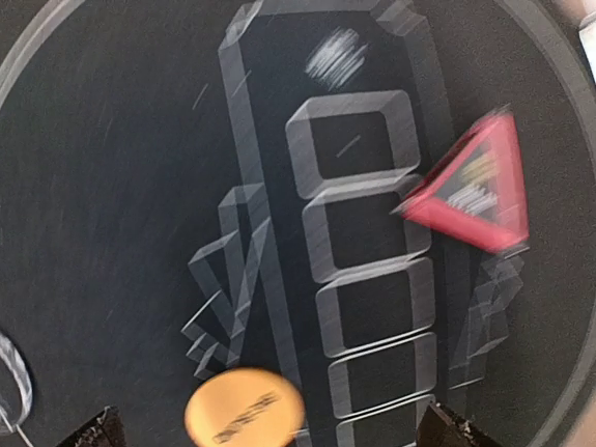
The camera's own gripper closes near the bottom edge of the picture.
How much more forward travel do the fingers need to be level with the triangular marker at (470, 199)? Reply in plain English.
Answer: The along-axis distance from the fingertips to the triangular marker at (470, 199) works out to 7.1 centimeters.
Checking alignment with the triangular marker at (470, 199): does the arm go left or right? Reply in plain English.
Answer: Compared with the jaws, the triangular marker at (470, 199) is off to the right.
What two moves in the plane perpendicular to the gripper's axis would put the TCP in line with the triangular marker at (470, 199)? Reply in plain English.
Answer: The alignment correction needed for the triangular marker at (470, 199) in the tool frame is 8.6 centimeters to the right and 5.1 centimeters up.
